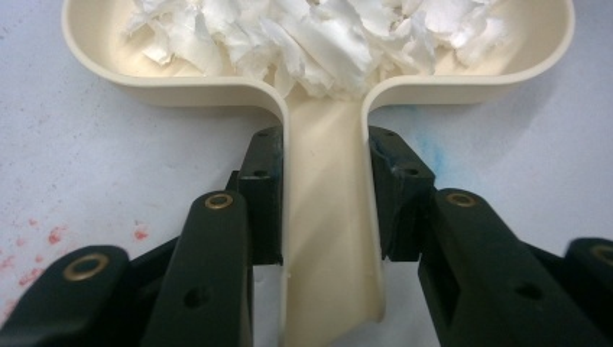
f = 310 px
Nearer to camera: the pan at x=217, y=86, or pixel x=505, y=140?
the pan at x=217, y=86

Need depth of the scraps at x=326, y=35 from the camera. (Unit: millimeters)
about 95 mm

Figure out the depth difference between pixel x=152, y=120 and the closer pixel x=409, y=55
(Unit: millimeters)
about 21 mm

